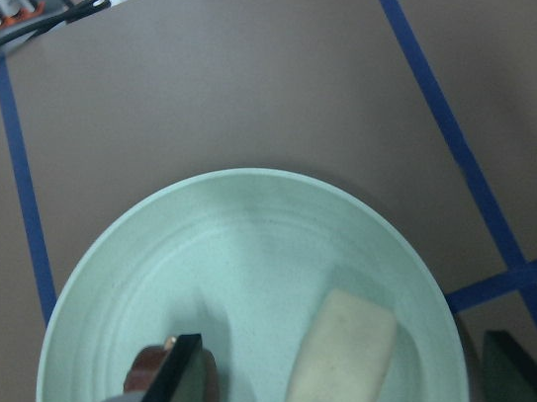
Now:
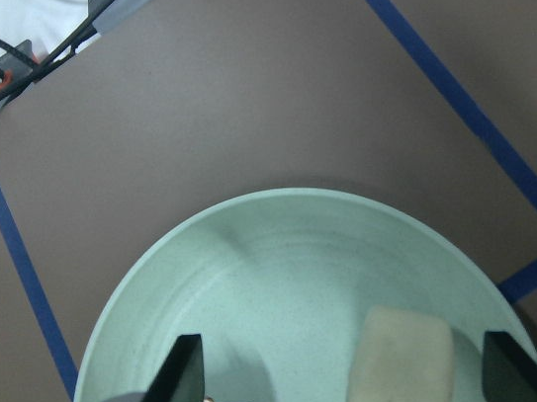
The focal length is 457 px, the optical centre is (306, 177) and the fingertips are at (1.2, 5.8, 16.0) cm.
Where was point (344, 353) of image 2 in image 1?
[300, 325]
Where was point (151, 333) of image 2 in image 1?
[132, 272]
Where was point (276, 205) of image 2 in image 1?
[269, 184]
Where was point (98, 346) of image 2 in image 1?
[82, 274]
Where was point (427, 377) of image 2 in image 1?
[368, 355]
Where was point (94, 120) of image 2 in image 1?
[118, 70]
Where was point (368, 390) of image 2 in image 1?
[315, 356]
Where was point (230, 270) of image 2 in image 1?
[215, 232]
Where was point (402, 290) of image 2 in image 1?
[362, 282]
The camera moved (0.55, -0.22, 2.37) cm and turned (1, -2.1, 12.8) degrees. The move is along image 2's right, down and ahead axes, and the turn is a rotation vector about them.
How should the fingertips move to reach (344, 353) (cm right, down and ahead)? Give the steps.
In image 1: (300, 325)
Lens distortion: small
With the camera's turn undone = (300, 325) rotated by (-1, 2.1, -12.8) degrees = (351, 330)
Disparity in y = 330 - 353 = -23 px
Pixels from centre = 330 - 177 = 153 px
Depth = (focal length × move down - pixels from centre × move ahead) / disparity = (457 × (-0.22) - 153 × 2.37) / (-23) = (-100.54 - 362.61) / (-23) = -463.15 / (-23) = 20.1 cm
Right of the camera = (x - centre x) × depth / focal length = (344 - 306) × 20.1 / 457 = 1.7 cm
Down from the camera = (y - centre y) × depth / focal length = (353 - 177) × 20.1 / 457 = 7.7 cm
Offset = (right, down, depth) - fingertips = (1.7, 7.7, 20.1) - (1.2, 5.8, 16.0) = (0.5, 1.9, 4.1) cm
Would closing now pinch that exact spot? no
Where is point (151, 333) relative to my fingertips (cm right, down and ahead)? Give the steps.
In image 1: (132, 272)
Lens distortion: small
With the camera's turn undone = (132, 272) rotated by (-1, 2.1, -12.8) degrees = (176, 313)
Disparity in x = 176 - 151 = 25 px
Pixels from centre = 176 - 306 = -130 px
Depth = (focal length × move right - pixels from centre × move ahead) / disparity = (457 × 0.55 - (-130) × 2.37) / 25 = (251.35 - (-308.1)) / 25 = 559.45 / 25 = 22.4 cm
Right of the camera = (x - centre x) × depth / focal length = (151 - 306) × 22.4 / 457 = -7.6 cm
Down from the camera = (y - centre y) × depth / focal length = (333 - 177) × 22.4 / 457 = 7.6 cm
Offset = (right, down, depth) - fingertips = (-7.6, 7.6, 22.4) - (1.2, 5.8, 16.0) = (-8.8, 1.8, 6.4) cm
Would closing now pinch that exact spot? no
